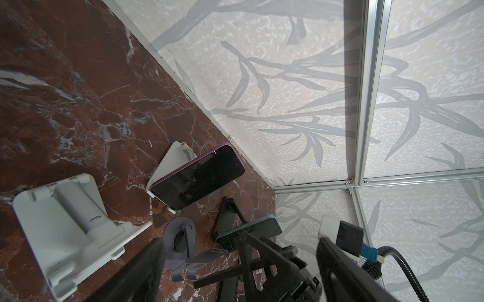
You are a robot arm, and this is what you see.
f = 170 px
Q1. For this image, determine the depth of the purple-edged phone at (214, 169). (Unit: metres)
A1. 0.275 m

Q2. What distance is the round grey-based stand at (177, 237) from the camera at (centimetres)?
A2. 31.8 cm

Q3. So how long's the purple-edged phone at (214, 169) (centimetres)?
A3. 14.6 cm

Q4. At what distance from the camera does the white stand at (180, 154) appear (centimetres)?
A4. 35.0 cm

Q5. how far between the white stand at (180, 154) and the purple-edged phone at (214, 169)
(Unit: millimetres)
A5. 112 mm

